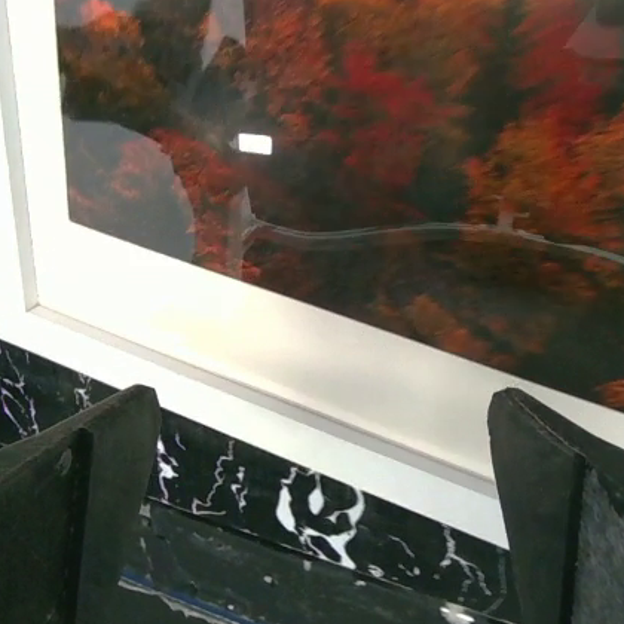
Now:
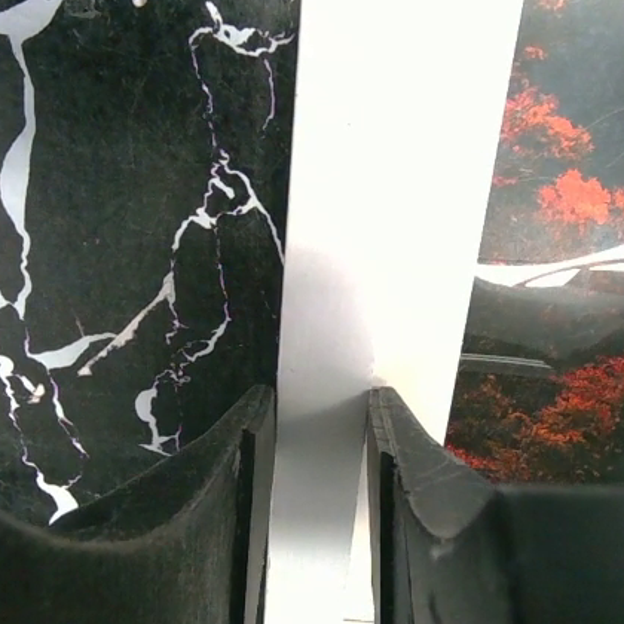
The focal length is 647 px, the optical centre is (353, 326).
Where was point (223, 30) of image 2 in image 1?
out of view
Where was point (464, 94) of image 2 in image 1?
[24, 84]
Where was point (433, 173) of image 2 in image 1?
[23, 128]
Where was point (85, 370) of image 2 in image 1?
out of view
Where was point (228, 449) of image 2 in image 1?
on the gripper
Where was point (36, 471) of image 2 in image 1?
out of view
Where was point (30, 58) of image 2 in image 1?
out of view
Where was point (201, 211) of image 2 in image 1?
out of view
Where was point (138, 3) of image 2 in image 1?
out of view
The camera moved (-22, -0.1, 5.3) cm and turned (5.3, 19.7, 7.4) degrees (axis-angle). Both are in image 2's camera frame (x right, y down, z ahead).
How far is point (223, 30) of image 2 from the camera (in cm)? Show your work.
Same point in image 1: out of view, so can't triangulate
Estimated depth ~ 12.9 cm
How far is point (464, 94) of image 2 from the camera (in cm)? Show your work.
Same point in image 1: (24, 84)
Lens distortion: small
Without the rotation = (24, 84) rotated by (-5.3, -19.7, -7.4) degrees = (-350, 161)
Shift in x = -350 - 464 = -814 px
Pixels from centre = -350 - 353 = -703 px
Depth = (focal length * move right - pixels from centre * move ahead) / shift = (647 * (-22) - (-703) * 5.3) / (-814) = (-14234 - (-3725.9)) / (-814) = -10508.1 / (-814) = 12.9 cm
